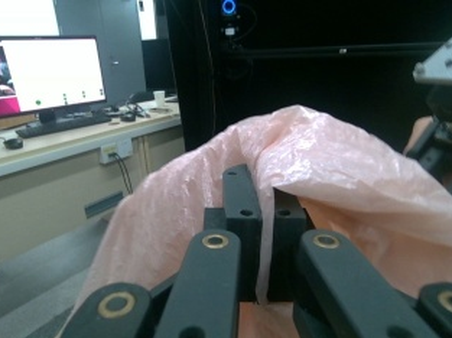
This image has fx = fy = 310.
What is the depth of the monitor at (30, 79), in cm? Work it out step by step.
Real size ≈ 35.4 cm
Opposite edges: (30, 36), (30, 113)
Size in pixels = 113 − 36 = 77 px
Distance from the camera = focal length × real size / size in pixels = 310 × 35.4 / 77 = 142.5 cm
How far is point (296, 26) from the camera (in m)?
1.261
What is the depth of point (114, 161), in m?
1.521
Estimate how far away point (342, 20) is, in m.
1.151
